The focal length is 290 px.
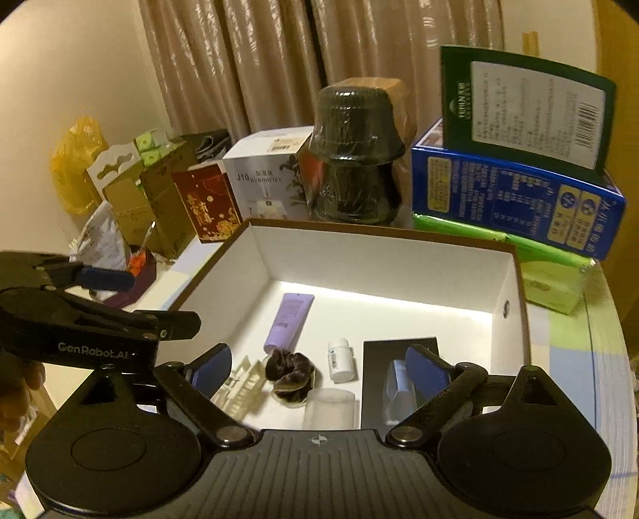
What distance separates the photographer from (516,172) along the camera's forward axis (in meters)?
0.26

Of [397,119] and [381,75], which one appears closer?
[397,119]

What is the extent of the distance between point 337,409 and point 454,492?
27.9 cm

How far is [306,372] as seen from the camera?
1.011 feet

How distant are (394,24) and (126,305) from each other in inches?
59.63

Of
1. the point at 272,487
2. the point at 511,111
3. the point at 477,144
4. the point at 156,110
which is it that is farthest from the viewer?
the point at 156,110

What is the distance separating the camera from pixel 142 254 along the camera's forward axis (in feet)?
3.30

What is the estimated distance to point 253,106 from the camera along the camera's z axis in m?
1.31

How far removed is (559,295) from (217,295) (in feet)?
1.47

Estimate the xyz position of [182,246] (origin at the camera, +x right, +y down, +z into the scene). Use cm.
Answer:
(-58.7, -12.9, 119.1)

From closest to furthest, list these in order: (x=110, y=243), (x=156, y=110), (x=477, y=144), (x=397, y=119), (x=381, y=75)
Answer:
(x=477, y=144) → (x=397, y=119) → (x=110, y=243) → (x=381, y=75) → (x=156, y=110)

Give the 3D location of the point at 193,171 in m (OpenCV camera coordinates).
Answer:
(-0.212, -0.177, 0.452)

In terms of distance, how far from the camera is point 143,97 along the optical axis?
4.462 feet

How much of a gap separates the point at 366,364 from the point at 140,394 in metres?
0.24

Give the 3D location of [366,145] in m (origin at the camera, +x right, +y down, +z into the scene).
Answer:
(0.055, -0.149, 0.316)

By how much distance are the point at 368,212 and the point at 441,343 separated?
0.19 m

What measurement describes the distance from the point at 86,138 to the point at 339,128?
1.44m

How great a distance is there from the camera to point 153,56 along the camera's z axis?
3.966 ft

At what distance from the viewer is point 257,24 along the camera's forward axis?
1003 mm

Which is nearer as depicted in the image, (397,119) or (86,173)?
(397,119)

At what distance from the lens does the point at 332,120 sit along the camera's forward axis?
317 mm

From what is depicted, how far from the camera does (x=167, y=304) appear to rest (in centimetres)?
46.8

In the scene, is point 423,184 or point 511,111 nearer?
point 511,111
